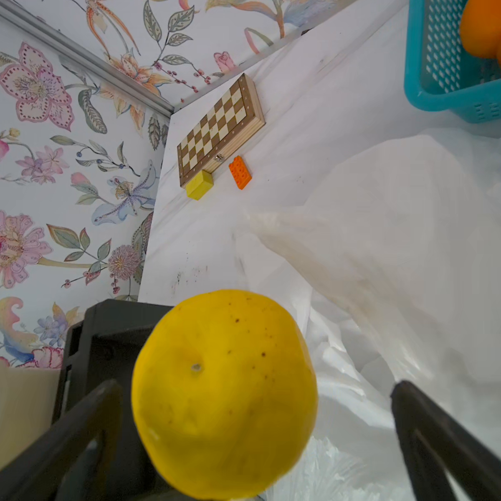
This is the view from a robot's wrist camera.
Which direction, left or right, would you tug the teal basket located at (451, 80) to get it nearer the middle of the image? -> Left.
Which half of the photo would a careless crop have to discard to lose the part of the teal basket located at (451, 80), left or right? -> Right.
